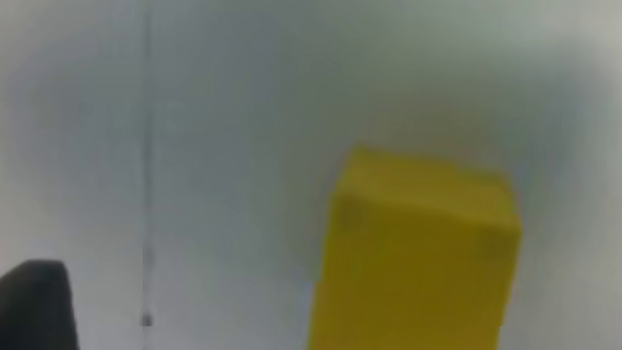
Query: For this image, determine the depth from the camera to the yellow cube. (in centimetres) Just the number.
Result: 18.1
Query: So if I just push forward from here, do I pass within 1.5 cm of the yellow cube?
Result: No.
